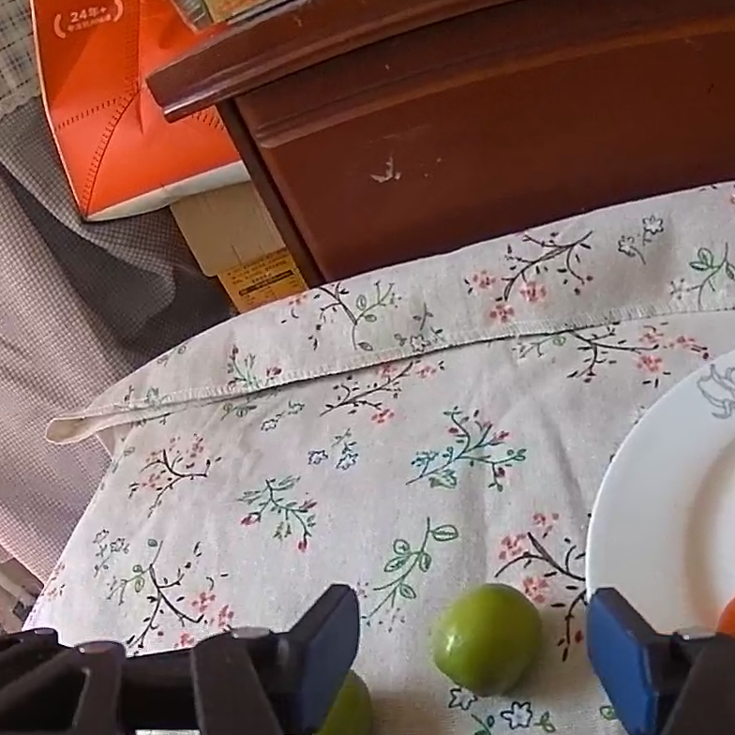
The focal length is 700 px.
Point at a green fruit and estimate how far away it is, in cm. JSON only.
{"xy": [487, 637], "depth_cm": 18.6}
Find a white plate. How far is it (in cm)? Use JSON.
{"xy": [700, 511], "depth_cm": 21.3}
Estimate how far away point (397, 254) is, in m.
0.358
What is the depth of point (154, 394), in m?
0.377
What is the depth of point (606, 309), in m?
0.312
